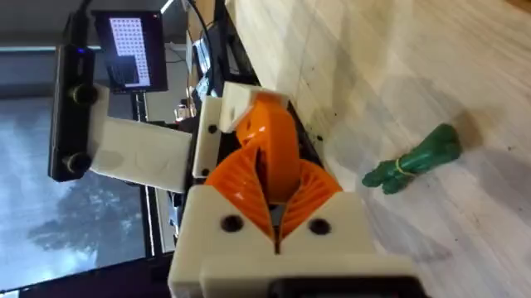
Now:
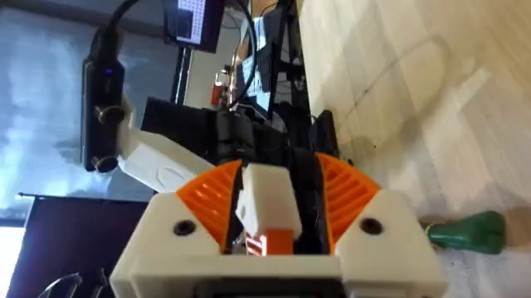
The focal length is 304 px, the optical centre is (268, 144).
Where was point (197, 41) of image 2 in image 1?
[147, 83]
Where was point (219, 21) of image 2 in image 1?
[163, 57]
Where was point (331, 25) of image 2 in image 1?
[265, 24]
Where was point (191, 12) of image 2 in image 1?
[133, 57]
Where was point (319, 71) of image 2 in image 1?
[267, 68]
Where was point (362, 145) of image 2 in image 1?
[324, 117]
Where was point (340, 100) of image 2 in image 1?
[294, 86]
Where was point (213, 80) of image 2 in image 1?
[173, 117]
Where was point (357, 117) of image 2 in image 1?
[312, 94]
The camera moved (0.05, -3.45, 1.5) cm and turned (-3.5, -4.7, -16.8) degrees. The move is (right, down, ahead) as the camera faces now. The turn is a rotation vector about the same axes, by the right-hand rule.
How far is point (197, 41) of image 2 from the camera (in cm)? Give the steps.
Same point in image 1: (147, 83)
Lens distortion: small
Without the rotation = (147, 83) rotated by (3.5, 4.7, 16.8) degrees = (198, 37)
Parallax in y = 37 − 41 = -4 px, too small to triangulate
Depth ≈ 196.1 cm
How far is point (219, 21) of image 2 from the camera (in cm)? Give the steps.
Same point in image 1: (163, 57)
Lens distortion: small
Without the rotation = (163, 57) rotated by (3.5, 4.7, 16.8) degrees = (220, 16)
Parallax in y = 16 − 21 = -5 px, too small to triangulate
Depth ≈ 184.9 cm
